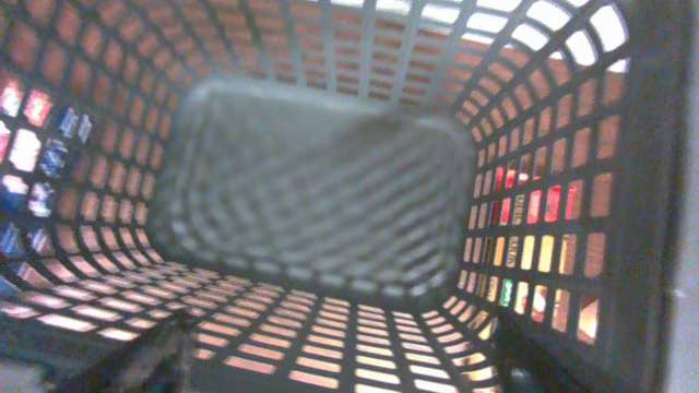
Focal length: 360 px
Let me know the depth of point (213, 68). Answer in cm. 41.4 cm.
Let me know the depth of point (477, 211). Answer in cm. 38.3 cm.
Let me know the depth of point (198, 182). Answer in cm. 42.2 cm.
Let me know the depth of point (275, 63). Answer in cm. 39.1 cm.
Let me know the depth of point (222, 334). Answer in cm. 24.2 cm.
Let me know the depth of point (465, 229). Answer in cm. 39.9 cm.
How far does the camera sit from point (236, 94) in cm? 43.5 cm.
